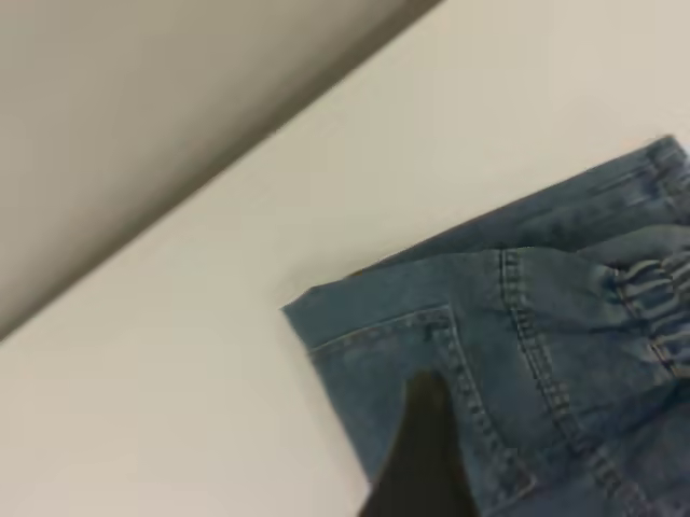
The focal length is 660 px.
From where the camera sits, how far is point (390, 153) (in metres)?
0.404

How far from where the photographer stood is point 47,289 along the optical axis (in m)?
0.480

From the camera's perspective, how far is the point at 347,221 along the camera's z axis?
15.77 inches

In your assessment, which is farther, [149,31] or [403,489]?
[149,31]

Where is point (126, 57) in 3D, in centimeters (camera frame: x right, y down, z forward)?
(-12.0, -11.1, 35.5)

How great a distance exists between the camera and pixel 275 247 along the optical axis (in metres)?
0.402

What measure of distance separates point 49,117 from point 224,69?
108 millimetres

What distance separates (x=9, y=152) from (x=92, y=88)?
0.056m

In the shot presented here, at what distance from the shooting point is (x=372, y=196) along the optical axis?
40.1 centimetres

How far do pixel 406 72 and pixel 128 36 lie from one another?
164 millimetres

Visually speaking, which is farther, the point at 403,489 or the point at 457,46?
the point at 457,46

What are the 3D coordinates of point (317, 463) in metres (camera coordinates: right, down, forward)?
(-0.020, 0.112, 0.375)

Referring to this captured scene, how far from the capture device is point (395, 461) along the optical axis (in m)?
0.096

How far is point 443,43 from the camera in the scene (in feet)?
1.346

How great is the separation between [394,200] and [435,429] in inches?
11.85

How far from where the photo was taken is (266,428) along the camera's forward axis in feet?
1.255

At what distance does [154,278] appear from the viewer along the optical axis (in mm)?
410

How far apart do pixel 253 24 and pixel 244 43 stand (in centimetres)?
1.4

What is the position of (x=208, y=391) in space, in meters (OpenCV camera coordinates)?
(-0.085, 0.074, 0.391)

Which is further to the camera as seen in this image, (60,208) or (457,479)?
(60,208)
